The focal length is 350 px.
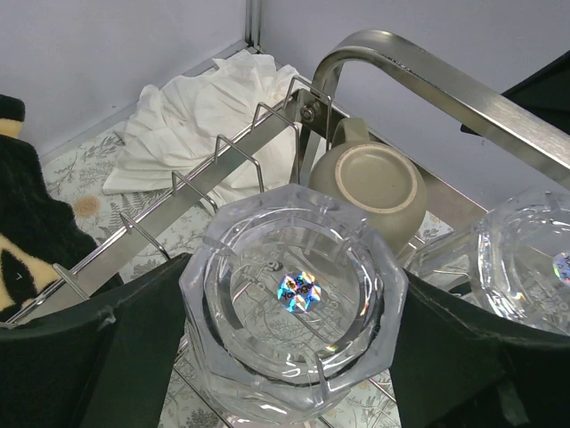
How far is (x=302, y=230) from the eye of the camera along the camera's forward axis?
107 millimetres

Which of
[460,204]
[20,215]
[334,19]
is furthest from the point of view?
[334,19]

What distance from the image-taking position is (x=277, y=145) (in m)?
0.57

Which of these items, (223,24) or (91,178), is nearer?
(91,178)

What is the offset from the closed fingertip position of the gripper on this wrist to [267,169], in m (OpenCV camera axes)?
(-0.029, -0.100, 0.427)

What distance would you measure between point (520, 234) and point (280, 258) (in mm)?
85

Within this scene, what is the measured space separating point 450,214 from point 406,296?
122mm

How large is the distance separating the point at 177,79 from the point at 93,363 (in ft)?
2.29

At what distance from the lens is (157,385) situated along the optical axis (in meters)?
0.11

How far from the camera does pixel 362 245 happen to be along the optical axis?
0.346 ft

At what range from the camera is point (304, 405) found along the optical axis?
93 millimetres

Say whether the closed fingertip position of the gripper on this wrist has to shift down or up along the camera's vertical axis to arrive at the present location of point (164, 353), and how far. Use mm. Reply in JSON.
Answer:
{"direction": "down", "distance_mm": 26}

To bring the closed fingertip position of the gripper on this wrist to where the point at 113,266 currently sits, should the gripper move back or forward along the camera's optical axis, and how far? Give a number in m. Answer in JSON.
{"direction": "forward", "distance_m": 0.021}

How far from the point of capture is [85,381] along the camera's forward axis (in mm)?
71

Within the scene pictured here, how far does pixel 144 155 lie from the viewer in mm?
560

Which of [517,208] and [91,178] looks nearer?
[517,208]

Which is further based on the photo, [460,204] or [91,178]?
[91,178]

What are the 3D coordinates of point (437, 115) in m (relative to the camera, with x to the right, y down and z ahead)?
(0.277, -0.190, 0.632)

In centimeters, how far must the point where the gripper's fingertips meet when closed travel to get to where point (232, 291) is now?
4.9

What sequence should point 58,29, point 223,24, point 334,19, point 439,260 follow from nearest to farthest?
point 439,260
point 58,29
point 334,19
point 223,24

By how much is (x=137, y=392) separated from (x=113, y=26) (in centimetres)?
62.8

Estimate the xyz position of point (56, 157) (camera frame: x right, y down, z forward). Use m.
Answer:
(-0.401, -0.107, 0.595)

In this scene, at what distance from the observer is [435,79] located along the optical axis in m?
0.16

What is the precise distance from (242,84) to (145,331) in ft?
1.94

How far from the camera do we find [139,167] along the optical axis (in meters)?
0.57

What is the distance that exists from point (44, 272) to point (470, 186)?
709 mm

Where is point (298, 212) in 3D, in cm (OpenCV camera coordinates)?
(0.4, -0.2, 10.8)
